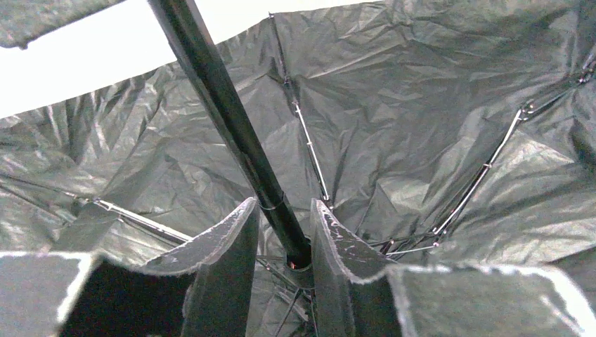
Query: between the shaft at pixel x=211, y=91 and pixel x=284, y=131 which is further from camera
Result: I think pixel x=284, y=131.
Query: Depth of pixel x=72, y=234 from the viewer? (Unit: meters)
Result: Roughly 0.303 meters from the viewpoint.
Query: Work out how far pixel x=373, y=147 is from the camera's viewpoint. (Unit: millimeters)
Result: Pixel x=373, y=147 sits about 296 millimeters away.
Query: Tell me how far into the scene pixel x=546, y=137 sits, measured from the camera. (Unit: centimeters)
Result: Maybe 26.1 centimeters.
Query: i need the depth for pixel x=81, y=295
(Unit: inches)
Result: Maybe 1.3 inches.
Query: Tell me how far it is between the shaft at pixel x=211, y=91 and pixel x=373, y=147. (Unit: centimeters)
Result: Estimated: 23.4 centimeters.
